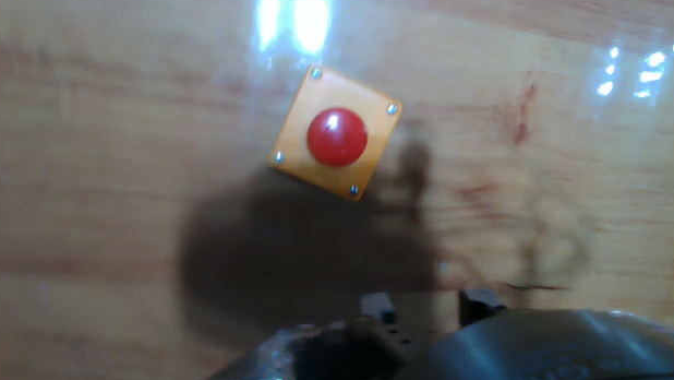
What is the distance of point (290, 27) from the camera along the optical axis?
0.386 metres

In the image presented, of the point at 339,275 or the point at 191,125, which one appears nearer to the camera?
the point at 191,125

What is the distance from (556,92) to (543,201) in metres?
0.094

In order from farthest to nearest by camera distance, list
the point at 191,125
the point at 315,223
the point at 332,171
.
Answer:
the point at 315,223 > the point at 191,125 > the point at 332,171

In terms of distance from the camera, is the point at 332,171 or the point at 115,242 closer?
the point at 332,171

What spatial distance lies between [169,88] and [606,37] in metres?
0.359

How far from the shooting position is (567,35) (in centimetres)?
40.8

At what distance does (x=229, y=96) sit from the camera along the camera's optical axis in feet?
1.286

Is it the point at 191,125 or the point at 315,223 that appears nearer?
the point at 191,125

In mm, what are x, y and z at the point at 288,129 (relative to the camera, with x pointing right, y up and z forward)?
(-33, 42, 339)

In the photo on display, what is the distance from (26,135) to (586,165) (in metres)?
0.460

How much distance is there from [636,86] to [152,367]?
0.481 m

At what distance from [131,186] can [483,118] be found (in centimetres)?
29.4

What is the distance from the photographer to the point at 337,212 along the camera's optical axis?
42.0cm

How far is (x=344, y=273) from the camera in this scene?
0.432m

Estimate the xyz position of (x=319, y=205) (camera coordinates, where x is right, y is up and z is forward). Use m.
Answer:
(-0.015, -0.013, 0.417)

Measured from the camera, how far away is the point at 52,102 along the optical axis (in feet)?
1.247

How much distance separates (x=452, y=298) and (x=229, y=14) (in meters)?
0.304

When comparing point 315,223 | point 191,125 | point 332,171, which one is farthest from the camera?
point 315,223

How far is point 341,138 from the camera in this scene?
0.320 m

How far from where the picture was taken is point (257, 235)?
0.417m

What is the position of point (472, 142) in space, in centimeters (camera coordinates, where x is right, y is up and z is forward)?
(11.5, 4.0, 41.8)

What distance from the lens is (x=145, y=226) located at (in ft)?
1.332
